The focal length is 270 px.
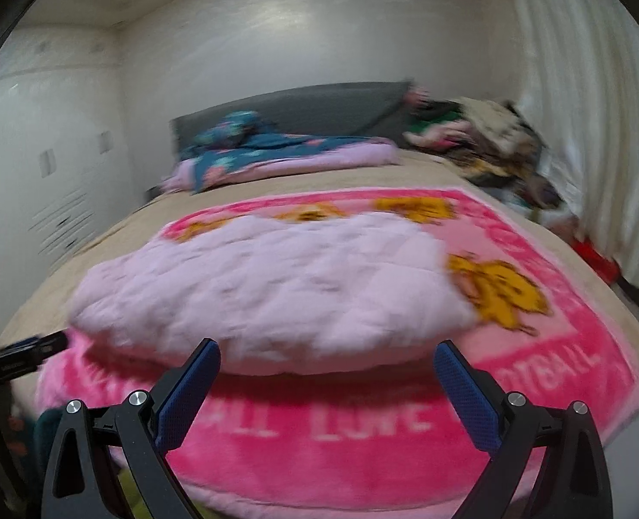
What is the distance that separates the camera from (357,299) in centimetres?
25.6

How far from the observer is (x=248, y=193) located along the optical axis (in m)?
1.19

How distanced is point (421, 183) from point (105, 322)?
1063mm

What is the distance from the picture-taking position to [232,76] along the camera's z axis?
1934 millimetres

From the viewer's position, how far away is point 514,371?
0.724 feet

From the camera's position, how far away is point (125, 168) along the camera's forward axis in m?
2.19

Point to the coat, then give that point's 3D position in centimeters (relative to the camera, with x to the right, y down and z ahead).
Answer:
[278, 292], at (-4.3, 3.3, 26.9)

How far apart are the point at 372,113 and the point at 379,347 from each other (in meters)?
2.13

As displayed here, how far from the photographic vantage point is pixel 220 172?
4.600 ft

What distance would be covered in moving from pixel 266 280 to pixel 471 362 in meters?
0.25

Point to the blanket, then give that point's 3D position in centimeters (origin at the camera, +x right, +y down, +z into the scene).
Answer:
[373, 456], at (5.0, 18.4, 19.3)

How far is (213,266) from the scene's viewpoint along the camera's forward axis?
311 mm

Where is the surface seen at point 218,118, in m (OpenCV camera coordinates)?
(-0.883, -1.227, 1.953)

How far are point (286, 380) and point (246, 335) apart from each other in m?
0.08

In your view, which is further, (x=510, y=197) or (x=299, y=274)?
(x=510, y=197)

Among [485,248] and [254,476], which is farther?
[485,248]

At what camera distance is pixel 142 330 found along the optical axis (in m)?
0.26

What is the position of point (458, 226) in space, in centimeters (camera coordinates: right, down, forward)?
(32.2, -8.0, 55.6)

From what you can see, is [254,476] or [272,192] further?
[272,192]
